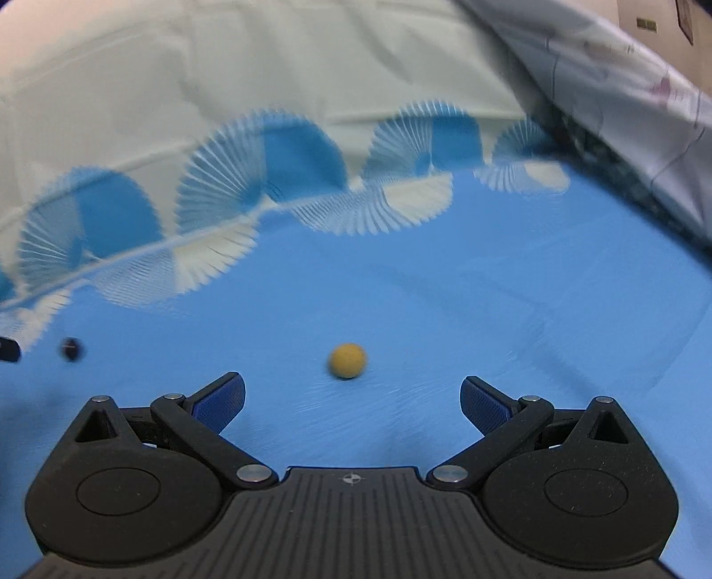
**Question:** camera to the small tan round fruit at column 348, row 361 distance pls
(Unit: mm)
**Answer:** Looks like 237mm.

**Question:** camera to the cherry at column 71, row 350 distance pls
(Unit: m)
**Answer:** The depth is 0.265m.

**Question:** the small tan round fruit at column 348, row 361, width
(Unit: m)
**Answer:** 0.030m or so.

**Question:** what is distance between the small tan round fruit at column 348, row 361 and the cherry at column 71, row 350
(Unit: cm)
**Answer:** roughly 30.7cm

